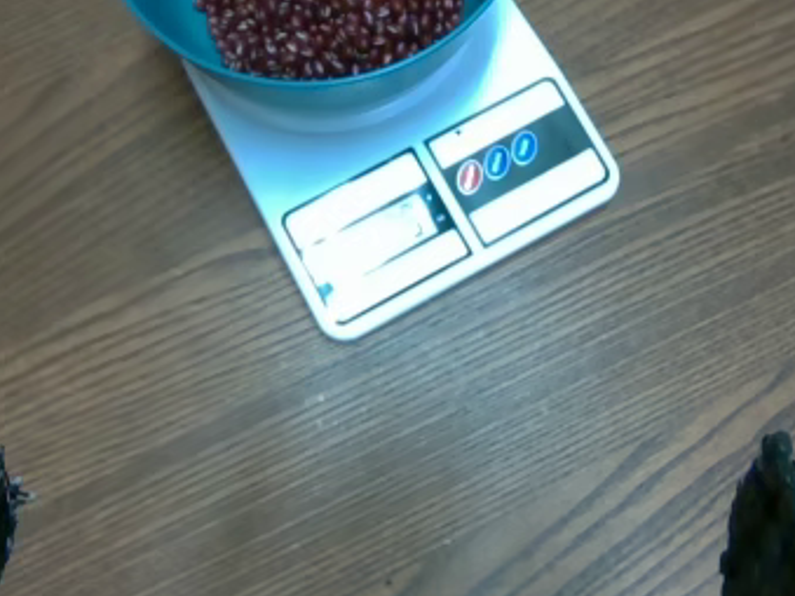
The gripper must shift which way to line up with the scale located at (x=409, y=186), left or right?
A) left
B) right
B) right
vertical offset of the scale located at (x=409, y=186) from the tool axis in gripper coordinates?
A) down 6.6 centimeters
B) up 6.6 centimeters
A) down 6.6 centimeters
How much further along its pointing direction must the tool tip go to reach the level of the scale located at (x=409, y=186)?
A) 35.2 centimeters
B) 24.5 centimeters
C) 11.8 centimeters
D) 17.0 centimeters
B) 24.5 centimeters
